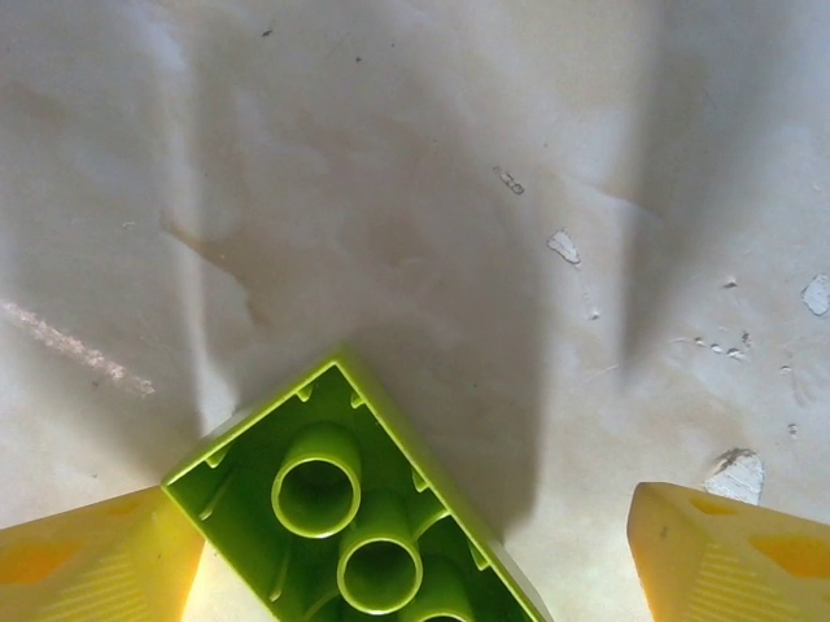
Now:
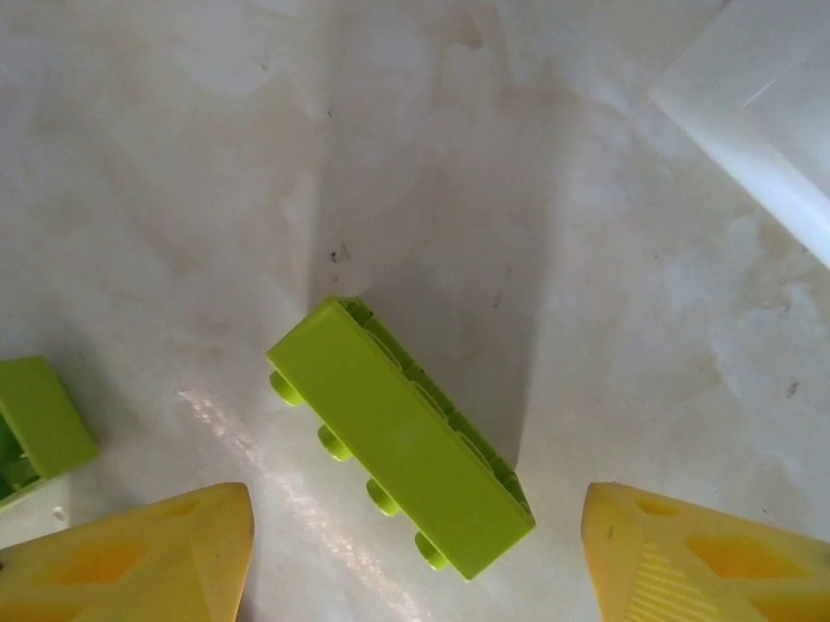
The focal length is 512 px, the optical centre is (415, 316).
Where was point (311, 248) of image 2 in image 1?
out of view
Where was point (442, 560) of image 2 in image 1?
moved
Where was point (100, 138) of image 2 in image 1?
out of view
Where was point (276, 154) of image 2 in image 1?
out of view
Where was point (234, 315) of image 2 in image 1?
out of view
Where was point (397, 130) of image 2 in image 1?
out of view
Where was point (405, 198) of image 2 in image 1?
out of view
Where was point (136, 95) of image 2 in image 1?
out of view
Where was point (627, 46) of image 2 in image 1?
out of view
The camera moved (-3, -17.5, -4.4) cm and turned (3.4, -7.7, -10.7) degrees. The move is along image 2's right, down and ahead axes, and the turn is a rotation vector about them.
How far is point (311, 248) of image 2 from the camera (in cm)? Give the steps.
Same point in image 1: out of view, so can't triangulate
Depth ≈ 13.6 cm
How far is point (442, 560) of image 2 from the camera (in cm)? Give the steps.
Same point in image 1: it moved, so can't triangulate
Depth ≈ 11.0 cm
